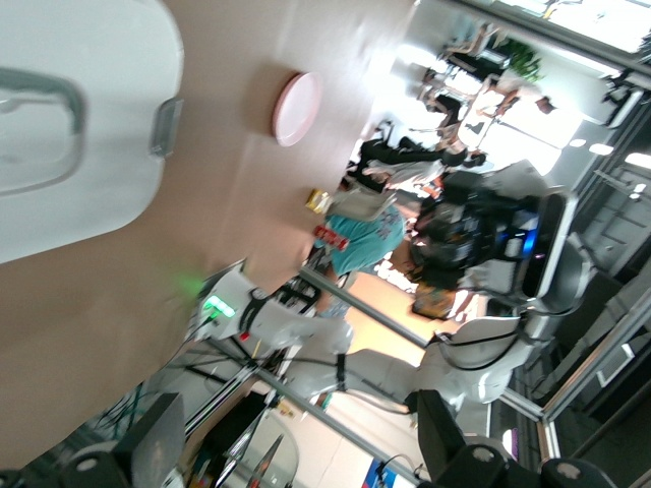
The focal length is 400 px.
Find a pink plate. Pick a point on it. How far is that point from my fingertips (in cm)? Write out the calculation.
Where the fingertips would meet: pixel (303, 397), depth ≈ 16.4 cm
Pink plate: pixel (299, 101), depth ≈ 94.6 cm
Ahead = object depth − fingertip depth = 94.6 − 16.4 = 78.2 cm
Right of the fingertips ≈ -6.0 cm
Down from the fingertips ≈ -41.6 cm
Distance = √(ahead² + right² + down²) = √(78.2² + (-6.0)² + (-41.6)²) = 88.8 cm
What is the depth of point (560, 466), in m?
0.096
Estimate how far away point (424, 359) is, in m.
0.839
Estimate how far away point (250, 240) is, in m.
1.152
